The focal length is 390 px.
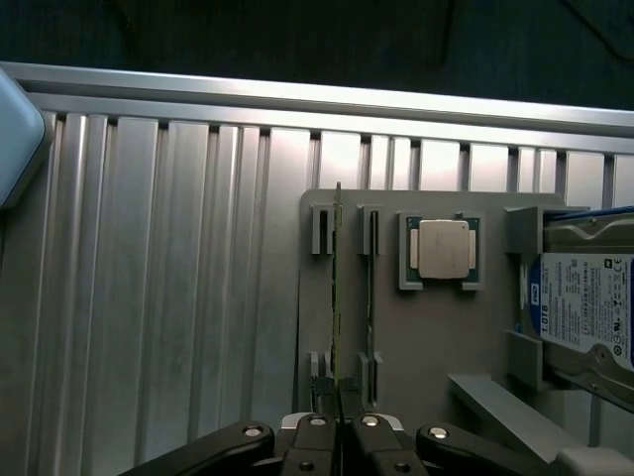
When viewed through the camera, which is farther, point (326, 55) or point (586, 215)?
point (326, 55)

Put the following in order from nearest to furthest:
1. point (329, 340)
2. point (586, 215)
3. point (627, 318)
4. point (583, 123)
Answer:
point (627, 318), point (586, 215), point (329, 340), point (583, 123)

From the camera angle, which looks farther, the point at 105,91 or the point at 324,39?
the point at 324,39

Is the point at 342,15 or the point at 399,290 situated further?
the point at 342,15

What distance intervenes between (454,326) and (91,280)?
28.1 centimetres

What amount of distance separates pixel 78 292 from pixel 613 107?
152.1 centimetres

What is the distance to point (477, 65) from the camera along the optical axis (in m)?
1.194

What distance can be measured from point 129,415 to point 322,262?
18.8 centimetres

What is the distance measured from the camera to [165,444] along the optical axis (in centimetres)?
29.6

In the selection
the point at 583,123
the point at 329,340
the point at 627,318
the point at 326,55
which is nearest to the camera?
the point at 627,318

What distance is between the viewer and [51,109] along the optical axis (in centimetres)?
29.9

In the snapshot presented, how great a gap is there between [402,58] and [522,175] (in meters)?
1.015

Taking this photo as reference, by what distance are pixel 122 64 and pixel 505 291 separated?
4.083 feet

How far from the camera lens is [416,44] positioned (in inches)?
46.77

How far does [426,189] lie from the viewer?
1.008 feet

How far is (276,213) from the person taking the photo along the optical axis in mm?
303

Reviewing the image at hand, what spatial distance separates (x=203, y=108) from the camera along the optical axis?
0.304 m

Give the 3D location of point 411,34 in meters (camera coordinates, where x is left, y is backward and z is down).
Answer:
(-0.293, -1.189, -0.639)

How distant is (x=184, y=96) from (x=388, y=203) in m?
0.181

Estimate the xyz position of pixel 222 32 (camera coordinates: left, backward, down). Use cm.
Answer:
(28.2, -116.4, -63.2)

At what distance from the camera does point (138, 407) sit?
29.6 centimetres

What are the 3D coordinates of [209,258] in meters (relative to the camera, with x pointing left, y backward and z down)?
(0.083, -0.302, 0.012)

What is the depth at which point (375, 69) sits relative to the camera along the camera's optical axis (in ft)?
3.867
